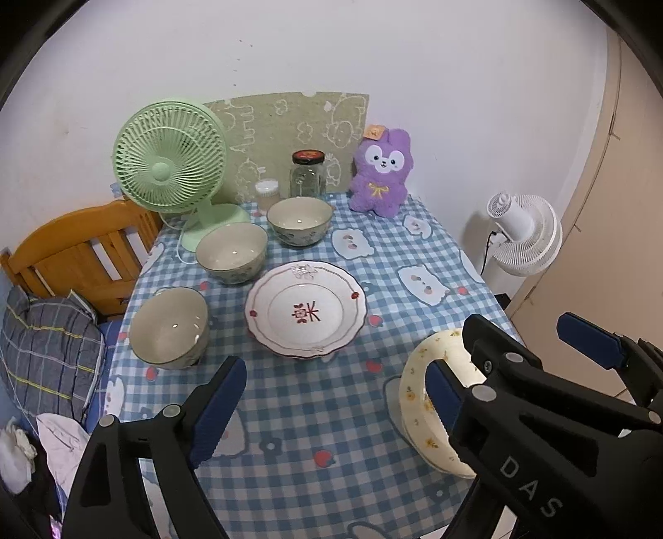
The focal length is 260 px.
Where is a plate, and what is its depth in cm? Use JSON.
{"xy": [307, 307], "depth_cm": 39.7}
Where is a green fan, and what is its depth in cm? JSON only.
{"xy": [169, 152], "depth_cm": 28.1}
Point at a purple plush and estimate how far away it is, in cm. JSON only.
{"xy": [383, 161], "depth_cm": 52.1}
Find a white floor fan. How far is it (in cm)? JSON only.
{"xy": [528, 244], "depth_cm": 61.6}
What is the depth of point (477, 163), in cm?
64.6
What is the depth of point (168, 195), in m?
0.341
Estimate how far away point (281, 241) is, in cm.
51.4
